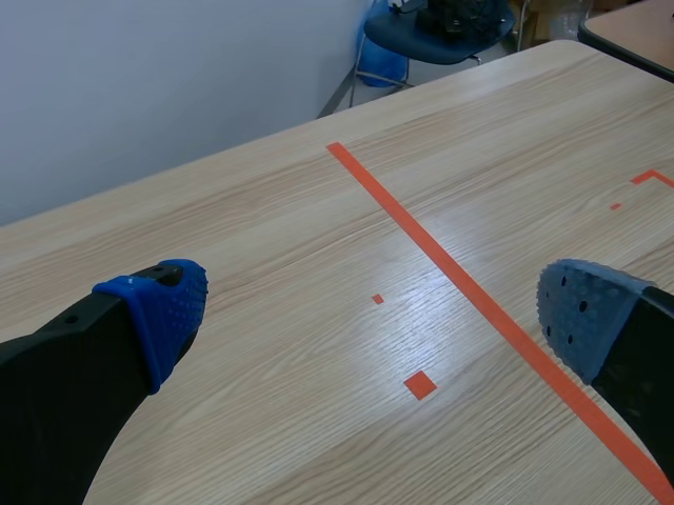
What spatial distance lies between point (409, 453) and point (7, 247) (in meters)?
0.46

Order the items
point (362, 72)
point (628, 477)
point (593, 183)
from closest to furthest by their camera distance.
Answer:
point (628, 477)
point (593, 183)
point (362, 72)

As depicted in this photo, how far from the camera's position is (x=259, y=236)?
44.8 cm

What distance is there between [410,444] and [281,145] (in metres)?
0.40

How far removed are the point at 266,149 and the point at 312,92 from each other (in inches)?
45.57

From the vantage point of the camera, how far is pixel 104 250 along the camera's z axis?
0.44m

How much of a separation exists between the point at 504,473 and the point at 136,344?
30.0 cm

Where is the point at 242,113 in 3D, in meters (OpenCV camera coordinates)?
(-0.282, -0.426, 1.188)

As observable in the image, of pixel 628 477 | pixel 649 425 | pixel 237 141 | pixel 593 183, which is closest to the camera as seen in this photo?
pixel 649 425

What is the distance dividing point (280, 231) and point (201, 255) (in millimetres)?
86

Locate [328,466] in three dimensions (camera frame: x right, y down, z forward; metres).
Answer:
(-0.009, 0.152, 0.304)

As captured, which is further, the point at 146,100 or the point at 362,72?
the point at 362,72

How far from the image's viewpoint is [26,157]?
2.147 feet

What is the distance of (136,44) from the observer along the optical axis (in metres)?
0.77

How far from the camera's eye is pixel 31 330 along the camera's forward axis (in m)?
0.38

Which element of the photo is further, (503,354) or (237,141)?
(237,141)

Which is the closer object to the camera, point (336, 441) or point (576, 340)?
point (576, 340)

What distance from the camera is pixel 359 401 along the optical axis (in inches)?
13.17

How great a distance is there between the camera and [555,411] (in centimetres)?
32.7

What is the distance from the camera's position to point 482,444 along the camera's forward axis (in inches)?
12.28

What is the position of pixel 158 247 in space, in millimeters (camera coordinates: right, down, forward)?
(-193, -14, 437)

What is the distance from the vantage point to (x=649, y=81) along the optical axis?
0.64 m

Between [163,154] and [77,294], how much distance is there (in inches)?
24.57
